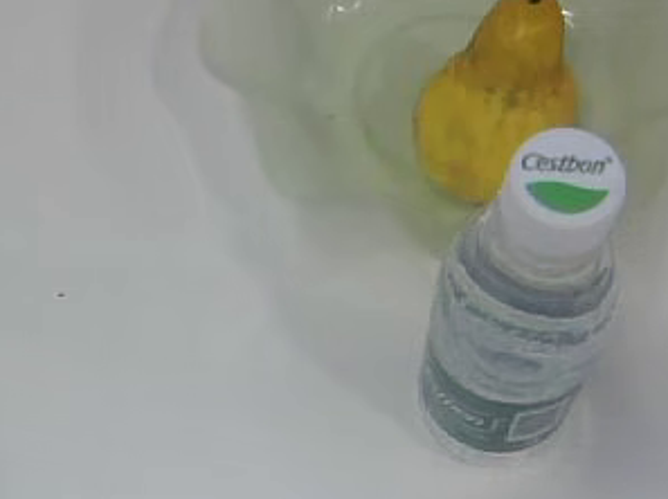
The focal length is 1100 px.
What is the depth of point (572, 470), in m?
0.447
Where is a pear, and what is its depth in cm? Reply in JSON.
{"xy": [495, 100], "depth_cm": 43.4}
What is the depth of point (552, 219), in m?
0.288
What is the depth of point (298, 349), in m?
0.466
